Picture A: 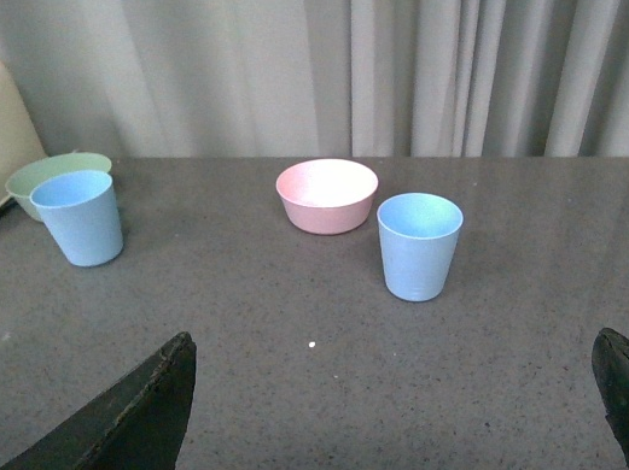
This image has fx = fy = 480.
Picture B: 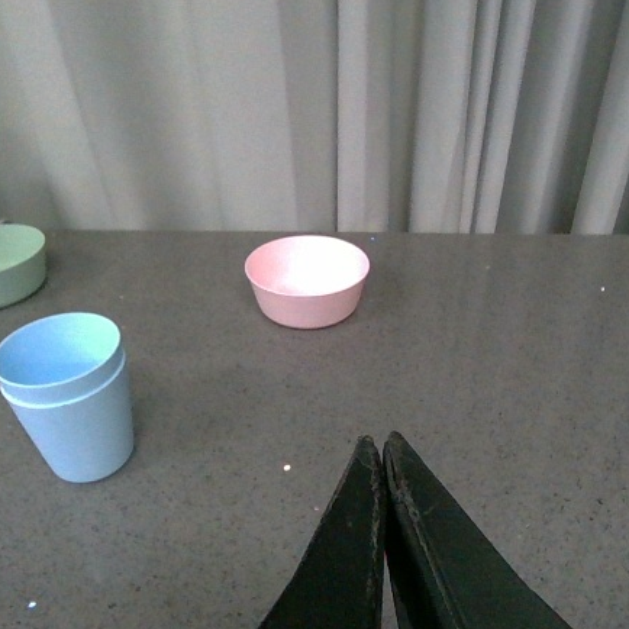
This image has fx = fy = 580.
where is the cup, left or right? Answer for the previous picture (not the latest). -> right
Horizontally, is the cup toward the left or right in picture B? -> left
